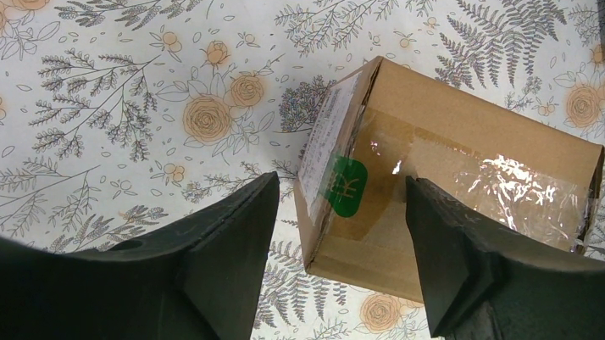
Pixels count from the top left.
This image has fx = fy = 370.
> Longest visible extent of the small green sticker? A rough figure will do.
2 cm.
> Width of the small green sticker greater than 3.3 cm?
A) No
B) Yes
A
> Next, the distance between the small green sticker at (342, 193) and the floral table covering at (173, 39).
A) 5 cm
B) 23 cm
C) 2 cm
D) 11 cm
B
